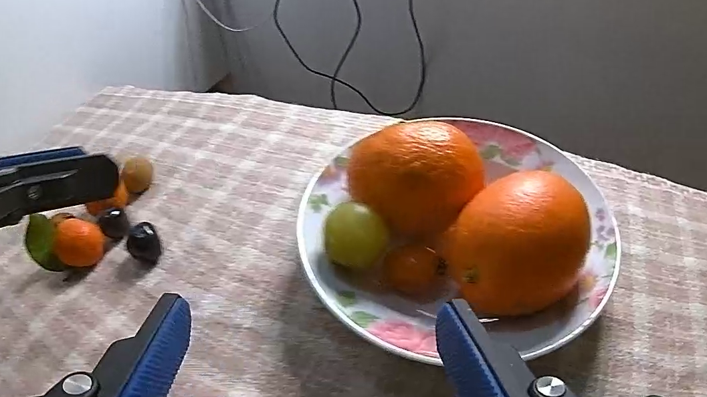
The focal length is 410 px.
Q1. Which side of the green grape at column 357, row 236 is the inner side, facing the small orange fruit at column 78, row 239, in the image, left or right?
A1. left

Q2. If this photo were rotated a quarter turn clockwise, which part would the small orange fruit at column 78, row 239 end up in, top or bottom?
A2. top

